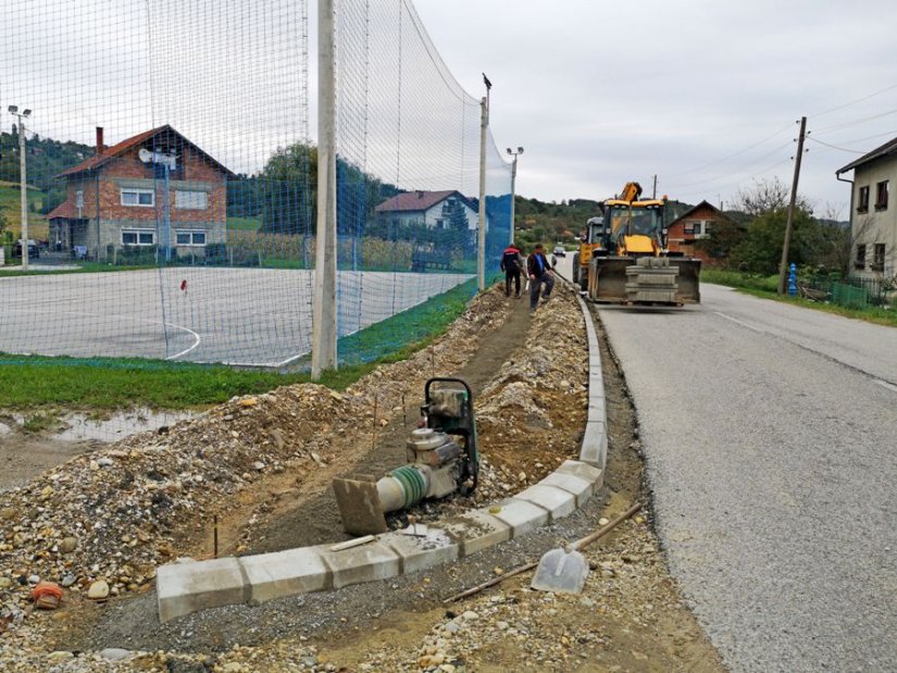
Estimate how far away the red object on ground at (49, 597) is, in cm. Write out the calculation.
Opposite edges: (31, 595), (62, 595)
Real size: about 15.4 cm
Size in pixels = 62 - 31 = 31 px
Focal length: about 820 px
Distance = focal length * real size / size in pixels = 820 * 15.4 / 31 = 407.4 cm
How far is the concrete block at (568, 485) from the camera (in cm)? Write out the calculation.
Opposite edges: (553, 471), (591, 496)
Real size: about 31.1 cm
Size in pixels = sqrt((591 - 553)^2 + (496 - 471)^2) = 45 px
Distance = focal length * real size / size in pixels = 820 * 31.1 / 45 = 566.7 cm
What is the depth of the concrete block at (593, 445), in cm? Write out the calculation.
Opposite edges: (604, 421), (593, 466)
Real size: about 36.1 cm
Size in pixels = sqrt((604 - 593)^2 + (466 - 421)^2) = 46 px
Distance = focal length * real size / size in pixels = 820 * 36.1 / 46 = 643.5 cm
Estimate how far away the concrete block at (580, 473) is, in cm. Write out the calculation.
Opposite edges: (561, 464), (601, 481)
Real size: about 32.0 cm
Size in pixels = sqrt((601 - 561)^2 + (481 - 464)^2) = 43 px
Distance = focal length * real size / size in pixels = 820 * 32.0 / 43 = 610.2 cm
